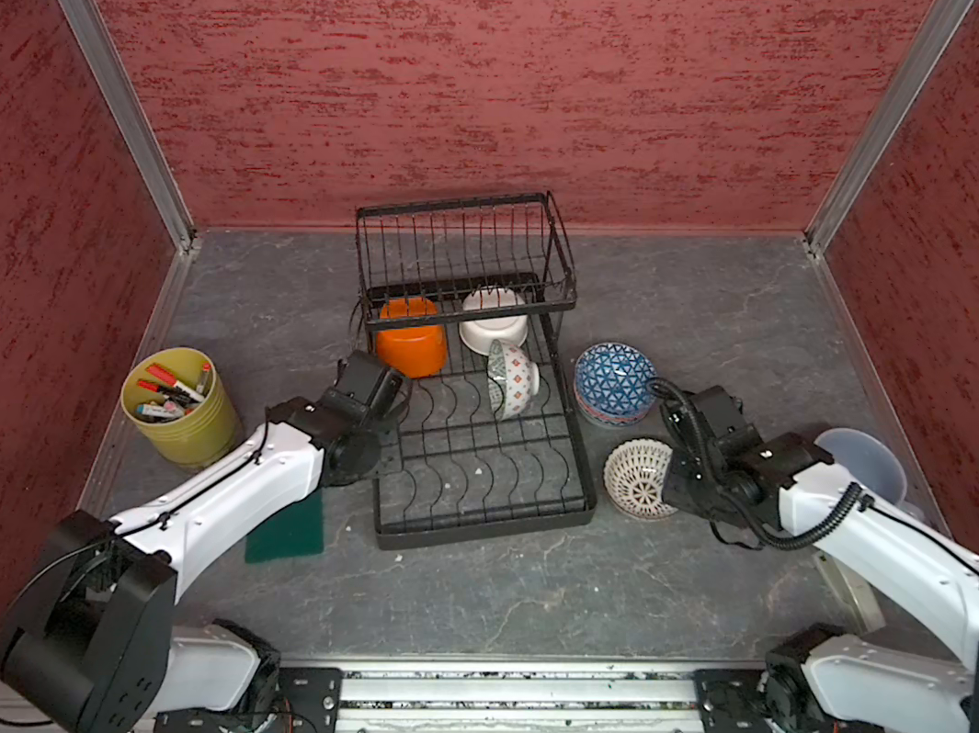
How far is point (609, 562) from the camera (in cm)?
86.4
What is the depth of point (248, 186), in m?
1.195
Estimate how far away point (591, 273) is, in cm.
119.5
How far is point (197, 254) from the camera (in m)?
1.226
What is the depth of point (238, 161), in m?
1.151
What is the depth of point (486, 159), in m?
1.139
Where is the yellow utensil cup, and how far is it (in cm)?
(176, 395), 90.2 cm
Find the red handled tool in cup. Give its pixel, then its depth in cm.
(174, 398), 90.6 cm
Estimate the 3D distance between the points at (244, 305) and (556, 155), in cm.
58.9
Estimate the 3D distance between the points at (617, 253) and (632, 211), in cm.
8.6
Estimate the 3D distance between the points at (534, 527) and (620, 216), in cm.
61.9
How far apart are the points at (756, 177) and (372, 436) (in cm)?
82.5
